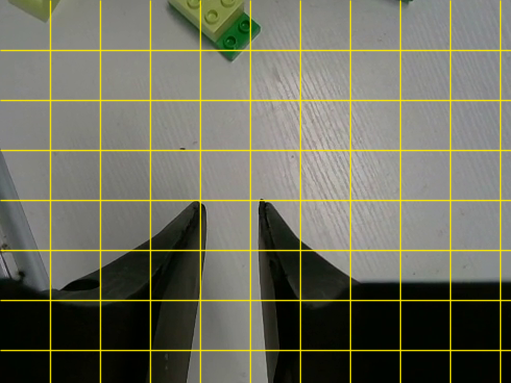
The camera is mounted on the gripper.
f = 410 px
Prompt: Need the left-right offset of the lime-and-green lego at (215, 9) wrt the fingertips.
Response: Compared with the fingertips, the lime-and-green lego at (215, 9) sits off to the side by 1.7 centimeters left.

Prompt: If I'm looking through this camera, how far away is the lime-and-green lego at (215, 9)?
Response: The range from the camera to the lime-and-green lego at (215, 9) is 27.3 centimeters.

